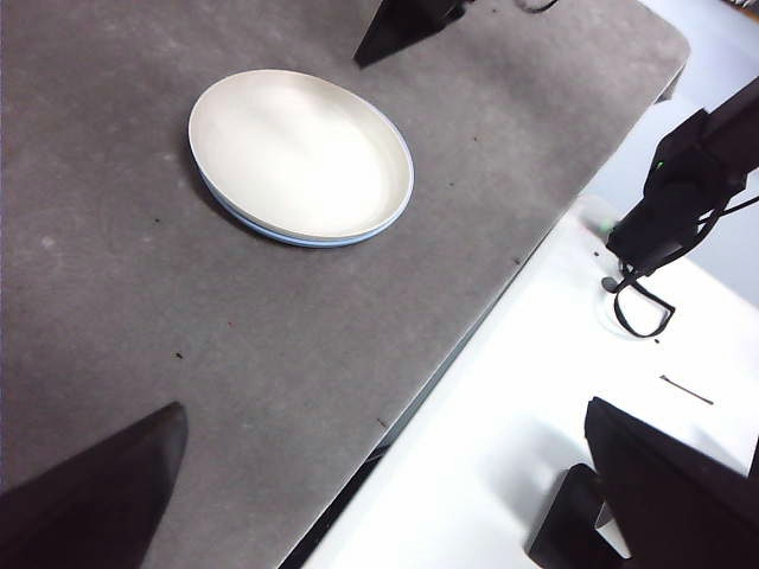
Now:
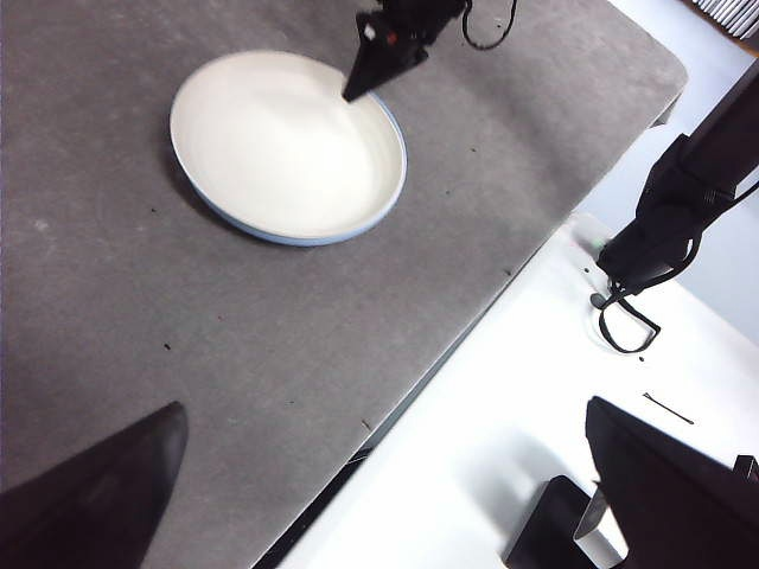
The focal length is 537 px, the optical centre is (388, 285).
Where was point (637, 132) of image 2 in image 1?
[641, 109]
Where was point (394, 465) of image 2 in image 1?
[411, 462]
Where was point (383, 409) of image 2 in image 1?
[398, 406]
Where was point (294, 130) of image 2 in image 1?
[293, 131]
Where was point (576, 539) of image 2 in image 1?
[598, 528]
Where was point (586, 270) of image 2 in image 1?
[596, 254]
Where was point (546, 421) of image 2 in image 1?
[562, 409]
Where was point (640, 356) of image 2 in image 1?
[656, 338]
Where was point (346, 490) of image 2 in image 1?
[365, 489]
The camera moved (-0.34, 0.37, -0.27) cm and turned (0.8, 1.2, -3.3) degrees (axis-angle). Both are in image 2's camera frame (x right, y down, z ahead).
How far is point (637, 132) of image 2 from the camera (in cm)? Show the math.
Match in image 1: (641, 109)
Lens distortion: small
Without the rotation = (641, 109) rotated by (-0.8, -1.2, 3.3) degrees = (636, 133)
Disparity in x = 636 - 637 = -1 px, too small to triangulate
Depth by eye ≈ 75.3 cm
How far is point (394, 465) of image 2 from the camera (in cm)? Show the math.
Match in image 1: (411, 462)
Lens distortion: small
Without the rotation = (411, 462) rotated by (-0.8, -1.2, 3.3) degrees = (389, 471)
Disparity in y = 471 - 465 = 6 px, too small to triangulate
Depth by eye ≈ 40.7 cm
